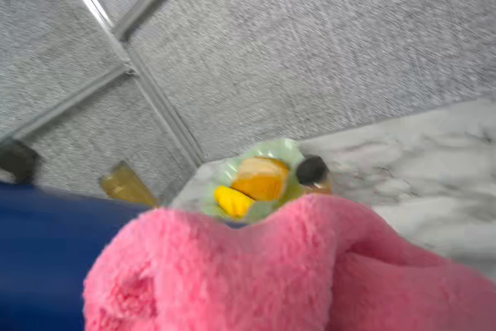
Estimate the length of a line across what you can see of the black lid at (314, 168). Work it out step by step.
Physical size ≈ 4.0 cm
Edges: (297, 177), (325, 163)
Apparent size = sqrt((325 - 297)^2 + (177 - 163)^2) = 31 px
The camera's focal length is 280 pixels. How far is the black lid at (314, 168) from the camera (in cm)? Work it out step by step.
Depth = focal length * physical size / apparent size = 280 * 4.0 / 31 = 36.1 cm
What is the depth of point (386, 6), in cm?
47.5
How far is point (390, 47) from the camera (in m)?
0.503
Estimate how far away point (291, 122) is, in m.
0.723
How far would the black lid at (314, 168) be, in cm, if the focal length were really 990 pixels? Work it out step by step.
Depth = focal length * physical size / apparent size = 990 * 4.0 / 31 = 127.7 cm
